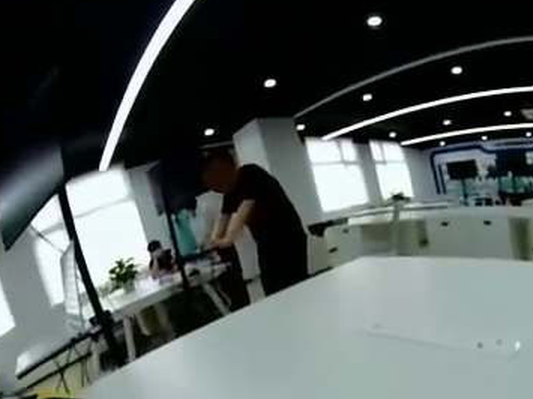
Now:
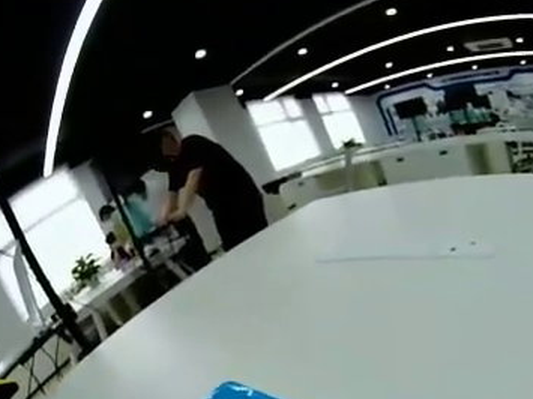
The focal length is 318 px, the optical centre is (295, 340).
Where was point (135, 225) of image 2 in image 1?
[181, 243]
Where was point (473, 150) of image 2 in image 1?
[516, 224]
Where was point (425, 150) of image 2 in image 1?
[470, 217]
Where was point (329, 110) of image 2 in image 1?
[383, 159]
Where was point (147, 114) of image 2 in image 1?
[209, 132]
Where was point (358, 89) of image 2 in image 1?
[414, 141]
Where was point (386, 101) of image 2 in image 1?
[439, 158]
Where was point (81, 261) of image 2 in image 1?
[121, 263]
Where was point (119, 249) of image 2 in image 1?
[159, 260]
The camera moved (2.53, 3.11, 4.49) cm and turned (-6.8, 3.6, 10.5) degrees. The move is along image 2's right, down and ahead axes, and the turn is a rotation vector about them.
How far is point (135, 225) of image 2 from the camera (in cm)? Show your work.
Match in image 1: (181, 243)
Lens distortion: too large to triangulate
Depth: about 162.0 cm
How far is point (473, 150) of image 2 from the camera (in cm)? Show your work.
Match in image 1: (516, 224)
Lens distortion: too large to triangulate
Depth: about 187.7 cm
